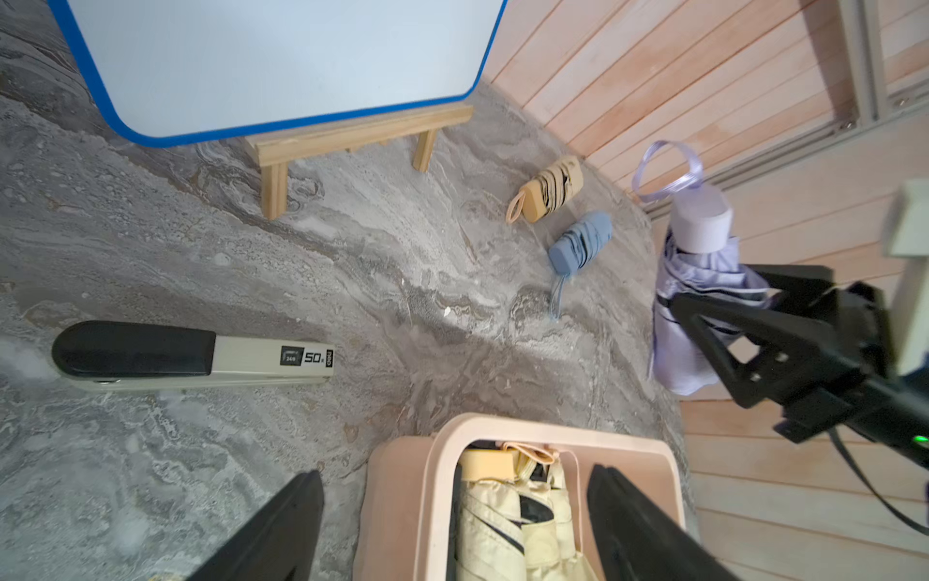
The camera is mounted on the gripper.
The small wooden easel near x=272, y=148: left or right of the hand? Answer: Left for the small wooden easel near x=272, y=148.
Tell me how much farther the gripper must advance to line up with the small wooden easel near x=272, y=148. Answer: 6 in ahead.
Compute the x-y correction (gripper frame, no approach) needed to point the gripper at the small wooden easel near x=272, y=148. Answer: It's 5 in to the left and 3 in up.
